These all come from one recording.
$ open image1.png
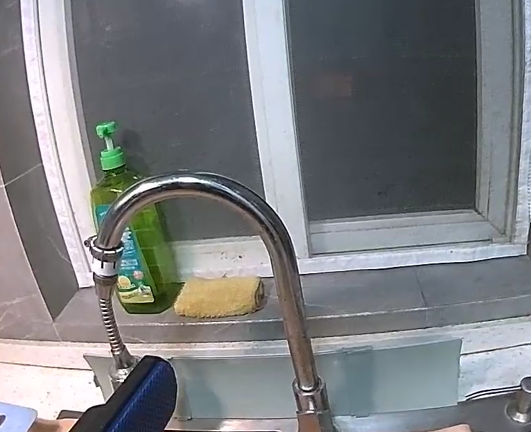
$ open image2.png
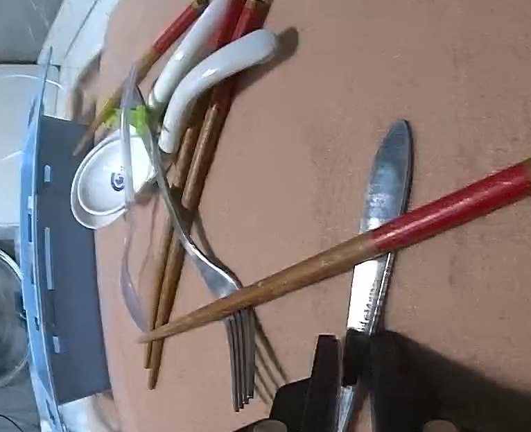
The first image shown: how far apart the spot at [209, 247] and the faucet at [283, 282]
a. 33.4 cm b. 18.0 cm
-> a.
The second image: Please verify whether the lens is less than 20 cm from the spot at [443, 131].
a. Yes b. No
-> a.
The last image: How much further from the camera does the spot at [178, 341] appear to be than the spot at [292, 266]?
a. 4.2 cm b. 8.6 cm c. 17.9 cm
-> b.
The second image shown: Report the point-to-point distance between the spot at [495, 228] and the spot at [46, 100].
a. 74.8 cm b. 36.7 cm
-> a.
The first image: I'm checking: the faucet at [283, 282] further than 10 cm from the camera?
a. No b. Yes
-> b.
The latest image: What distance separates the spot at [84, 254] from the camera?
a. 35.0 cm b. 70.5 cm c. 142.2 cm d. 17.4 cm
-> a.
